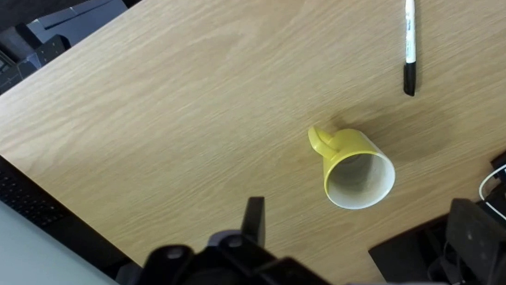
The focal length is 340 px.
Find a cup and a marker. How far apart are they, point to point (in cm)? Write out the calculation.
Cup: pixel (342, 143), depth ≈ 47.9 cm
Marker: pixel (409, 46), depth ≈ 47.4 cm
Difference across the image ≈ 16.5 cm
Depth difference = 47.9 − 47.4 = 0.5 cm
Total distance = √(difference across the image² + depth difference²) = √(16.5² + 0.5²) = 16.5 cm
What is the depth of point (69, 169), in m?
0.54
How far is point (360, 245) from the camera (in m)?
0.69
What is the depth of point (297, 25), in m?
0.45
